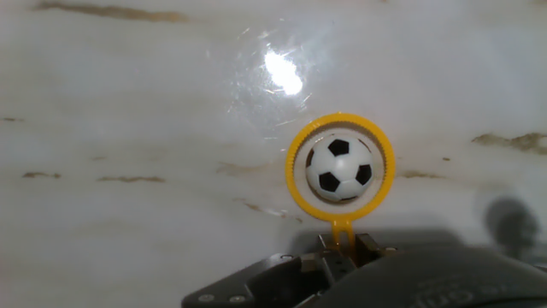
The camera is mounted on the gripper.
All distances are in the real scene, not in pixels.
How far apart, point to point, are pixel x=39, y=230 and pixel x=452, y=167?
Around 23.8 cm.
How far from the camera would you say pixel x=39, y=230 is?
Approximately 22.4 cm.
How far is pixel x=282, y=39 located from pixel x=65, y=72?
~12.6 cm
